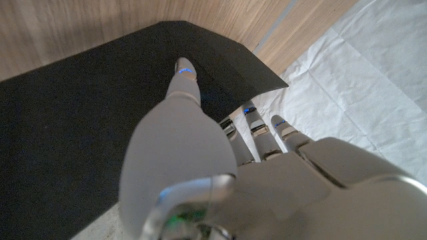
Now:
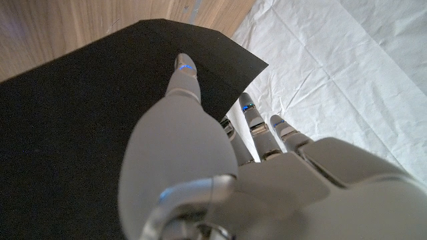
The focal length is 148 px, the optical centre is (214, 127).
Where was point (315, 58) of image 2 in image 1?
[357, 125]
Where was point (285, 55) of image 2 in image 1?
[322, 116]
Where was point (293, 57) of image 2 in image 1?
[331, 119]
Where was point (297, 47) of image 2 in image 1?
[336, 111]
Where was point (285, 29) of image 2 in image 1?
[323, 92]
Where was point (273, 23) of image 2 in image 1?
[310, 85]
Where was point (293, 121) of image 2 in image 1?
hidden
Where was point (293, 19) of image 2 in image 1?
[332, 85]
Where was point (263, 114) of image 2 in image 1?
hidden
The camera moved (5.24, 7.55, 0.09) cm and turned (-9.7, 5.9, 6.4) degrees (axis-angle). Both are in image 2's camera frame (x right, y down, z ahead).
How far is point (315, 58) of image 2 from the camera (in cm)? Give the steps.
In image 1: (357, 125)
Lens distortion: small, but non-square pixels can throw off triangulation
Depth ≈ 47.0 cm
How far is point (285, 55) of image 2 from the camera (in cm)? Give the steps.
In image 1: (322, 116)
Lens distortion: small, but non-square pixels can throw off triangulation
Depth ≈ 51.6 cm
